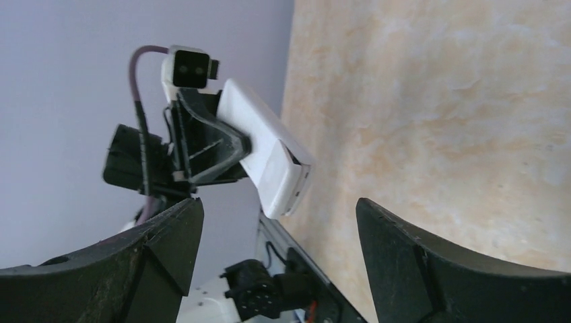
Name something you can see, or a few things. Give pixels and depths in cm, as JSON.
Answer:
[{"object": "remote", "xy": [268, 157], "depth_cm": 21.5}]

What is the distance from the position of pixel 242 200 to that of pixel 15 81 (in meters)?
0.525

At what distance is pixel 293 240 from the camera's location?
61.0 centimetres

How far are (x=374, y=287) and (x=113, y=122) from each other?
2.163ft

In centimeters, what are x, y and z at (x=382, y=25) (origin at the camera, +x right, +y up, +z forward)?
(12.8, 18.3, 38.2)

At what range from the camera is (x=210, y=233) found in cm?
76.2

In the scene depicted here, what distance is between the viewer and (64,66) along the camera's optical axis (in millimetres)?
567

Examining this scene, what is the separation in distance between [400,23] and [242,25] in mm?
427

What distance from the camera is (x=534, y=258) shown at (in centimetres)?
21.8

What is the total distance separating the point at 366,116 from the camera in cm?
40.6

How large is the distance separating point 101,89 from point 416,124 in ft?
1.986

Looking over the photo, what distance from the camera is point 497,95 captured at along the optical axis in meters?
0.247

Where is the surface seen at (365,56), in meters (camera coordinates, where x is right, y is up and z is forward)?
(0.113, 0.153, 0.413)

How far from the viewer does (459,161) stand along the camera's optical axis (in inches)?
10.91

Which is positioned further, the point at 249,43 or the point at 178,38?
the point at 249,43

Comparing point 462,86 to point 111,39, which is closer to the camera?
point 462,86

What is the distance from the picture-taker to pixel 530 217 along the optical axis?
0.726 feet

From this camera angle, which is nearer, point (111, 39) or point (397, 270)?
point (397, 270)
